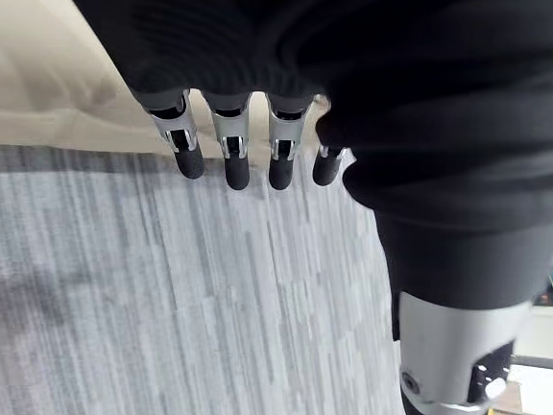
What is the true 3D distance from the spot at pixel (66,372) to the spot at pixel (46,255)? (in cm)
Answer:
about 22.0 centimetres
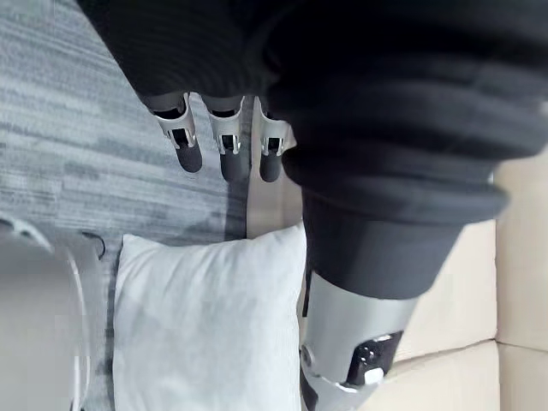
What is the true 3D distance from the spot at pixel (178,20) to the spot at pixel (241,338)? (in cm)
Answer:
about 42.8 centimetres
